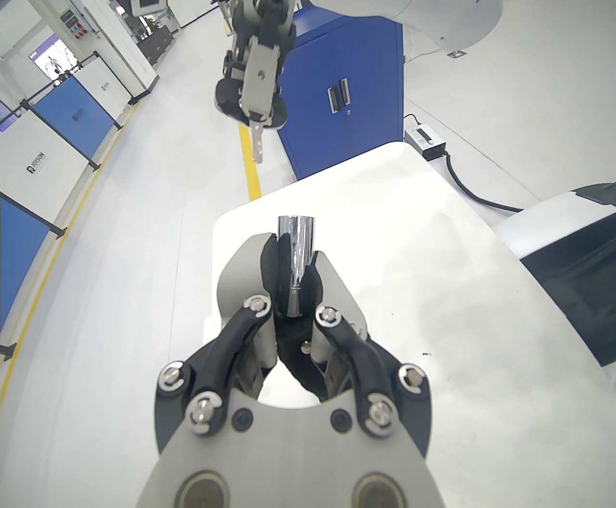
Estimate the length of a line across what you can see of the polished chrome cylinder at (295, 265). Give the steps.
Real size: about 5.0 cm
Edge pixels: (294, 316), (296, 216)
Apparent size = sqrt((296 - 294)^2 + (316 - 216)^2) = 100 px
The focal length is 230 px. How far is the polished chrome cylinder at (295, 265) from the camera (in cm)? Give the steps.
Distance from the camera = focal length * real size / apparent size = 230 * 5.0 / 100 = 11.5 cm
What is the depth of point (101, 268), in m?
1.914
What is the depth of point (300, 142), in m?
1.127
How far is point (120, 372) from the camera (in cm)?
128.5
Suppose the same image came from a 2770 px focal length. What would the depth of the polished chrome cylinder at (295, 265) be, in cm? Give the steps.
Distance from the camera = focal length * real size / apparent size = 2770 * 5.0 / 100 = 138.5 cm
